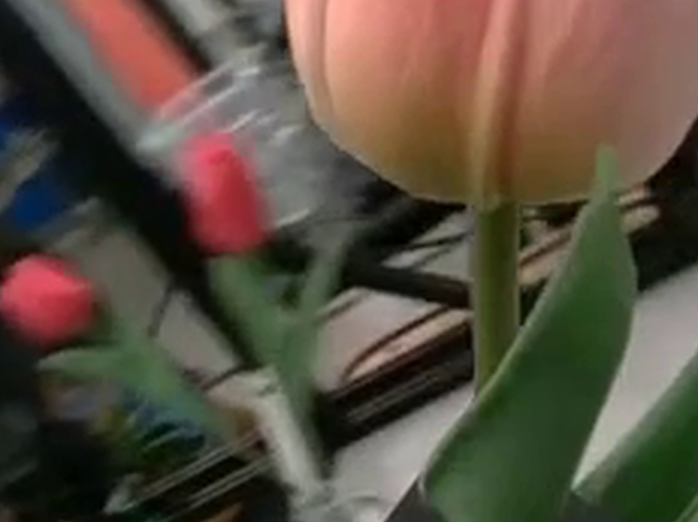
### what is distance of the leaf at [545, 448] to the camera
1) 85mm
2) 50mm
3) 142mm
1) 85mm

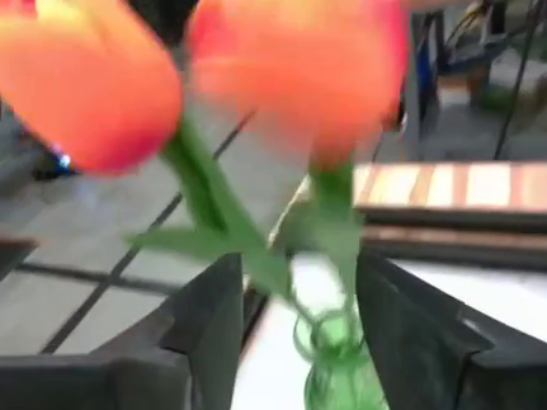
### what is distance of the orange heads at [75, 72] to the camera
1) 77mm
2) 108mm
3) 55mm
1) 77mm

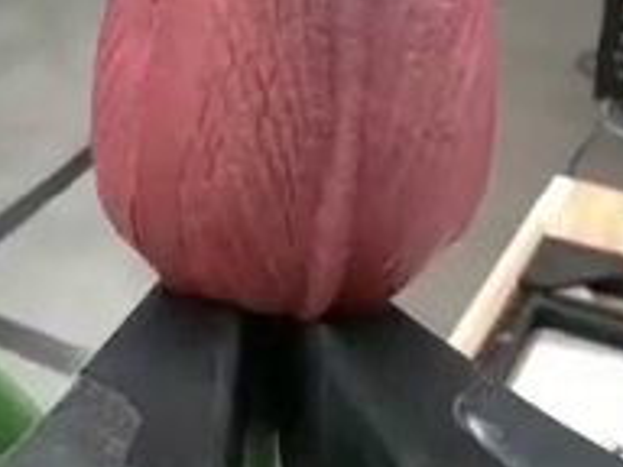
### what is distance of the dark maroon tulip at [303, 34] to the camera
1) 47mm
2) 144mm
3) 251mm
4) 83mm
4) 83mm

